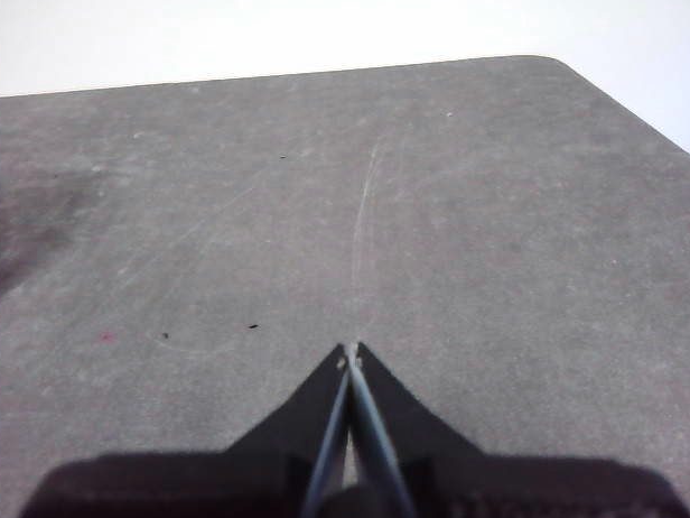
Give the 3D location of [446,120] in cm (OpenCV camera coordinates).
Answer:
(11.0, -15.0, 54.7)

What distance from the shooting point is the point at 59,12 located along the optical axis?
0.655 meters

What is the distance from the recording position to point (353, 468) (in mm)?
225

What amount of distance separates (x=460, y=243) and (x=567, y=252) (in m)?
0.071

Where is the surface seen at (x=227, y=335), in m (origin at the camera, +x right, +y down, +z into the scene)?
(-0.069, 0.046, 0.300)

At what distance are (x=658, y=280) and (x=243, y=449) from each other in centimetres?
31.4

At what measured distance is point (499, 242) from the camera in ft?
1.171

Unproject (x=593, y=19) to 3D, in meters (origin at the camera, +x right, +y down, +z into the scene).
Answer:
(0.335, -0.324, 0.681)

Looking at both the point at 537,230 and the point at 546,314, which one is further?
the point at 537,230

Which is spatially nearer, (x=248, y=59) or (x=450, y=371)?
(x=450, y=371)

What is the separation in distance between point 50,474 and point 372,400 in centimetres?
21.0

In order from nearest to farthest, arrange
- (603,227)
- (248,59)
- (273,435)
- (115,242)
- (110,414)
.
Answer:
(273,435)
(110,414)
(603,227)
(115,242)
(248,59)

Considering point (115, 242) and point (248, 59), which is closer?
point (115, 242)

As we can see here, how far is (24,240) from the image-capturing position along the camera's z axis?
1.316ft

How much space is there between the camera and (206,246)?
0.379 metres

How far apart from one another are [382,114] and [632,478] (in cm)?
55.1

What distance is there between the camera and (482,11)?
0.684 metres

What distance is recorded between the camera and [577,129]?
1.656 ft

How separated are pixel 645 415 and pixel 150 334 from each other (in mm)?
268

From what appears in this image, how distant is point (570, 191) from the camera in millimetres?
408

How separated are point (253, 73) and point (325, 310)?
0.507 metres

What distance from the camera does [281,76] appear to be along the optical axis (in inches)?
28.19

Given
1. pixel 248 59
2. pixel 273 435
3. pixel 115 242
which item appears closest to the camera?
pixel 273 435
